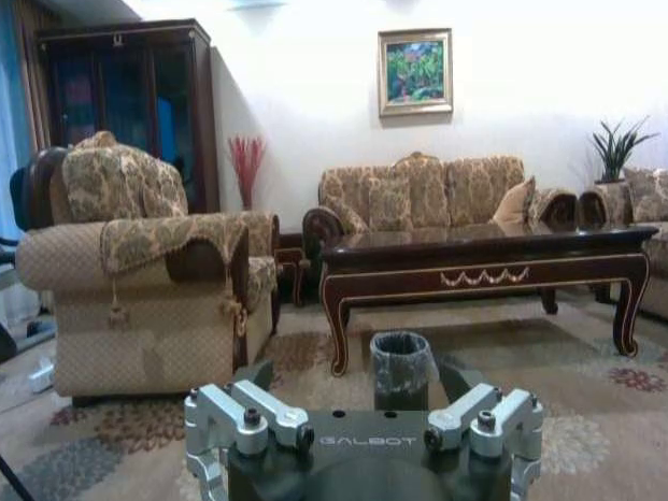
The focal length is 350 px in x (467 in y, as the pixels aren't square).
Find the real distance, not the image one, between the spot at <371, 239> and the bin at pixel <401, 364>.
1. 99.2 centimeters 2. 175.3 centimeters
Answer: 1
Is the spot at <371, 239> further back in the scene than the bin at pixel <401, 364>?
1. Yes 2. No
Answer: 1
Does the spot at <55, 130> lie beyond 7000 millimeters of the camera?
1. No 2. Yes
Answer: 1
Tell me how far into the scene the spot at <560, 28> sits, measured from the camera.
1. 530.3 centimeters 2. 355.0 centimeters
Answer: 2
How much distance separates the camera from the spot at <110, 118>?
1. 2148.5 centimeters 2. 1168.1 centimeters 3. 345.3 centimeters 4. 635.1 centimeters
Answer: 3
